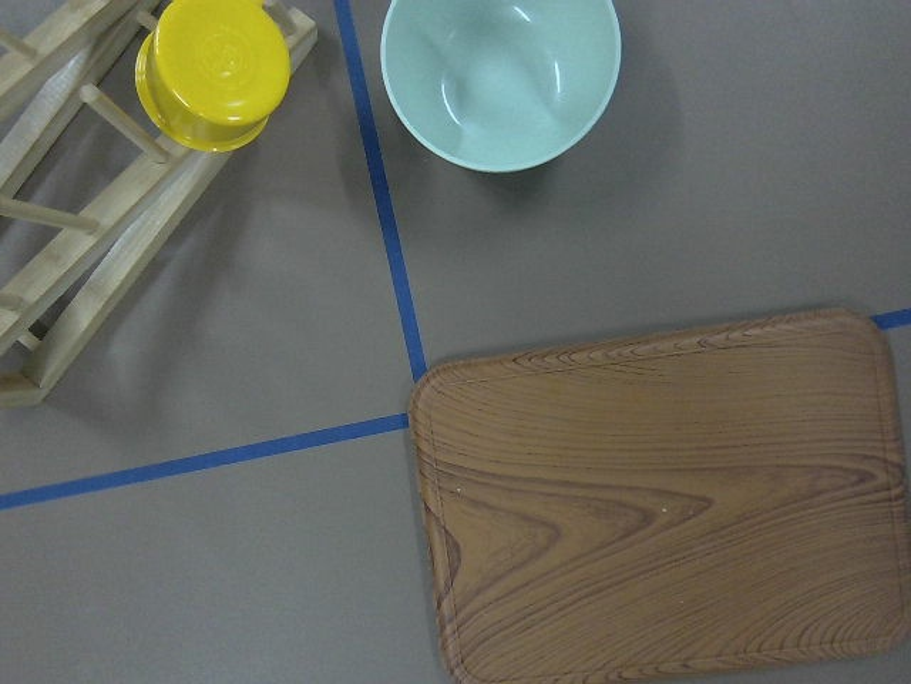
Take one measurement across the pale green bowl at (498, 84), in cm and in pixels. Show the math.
True span ≈ 12.7 cm
Edges: (386, 86), (614, 86)
Apparent span = 614 - 386 = 228 px
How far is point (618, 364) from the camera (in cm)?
41.1
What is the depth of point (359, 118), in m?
0.430
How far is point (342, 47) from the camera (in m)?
0.429
